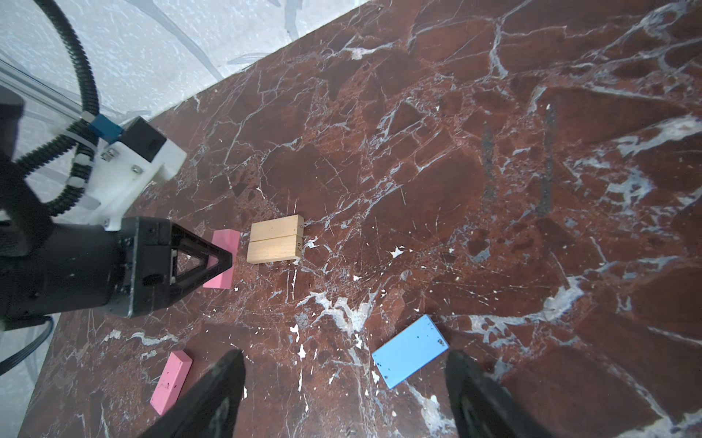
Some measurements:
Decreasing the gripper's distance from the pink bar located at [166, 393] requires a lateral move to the left.
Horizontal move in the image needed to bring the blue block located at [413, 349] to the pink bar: left.
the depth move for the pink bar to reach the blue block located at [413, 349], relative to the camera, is closer
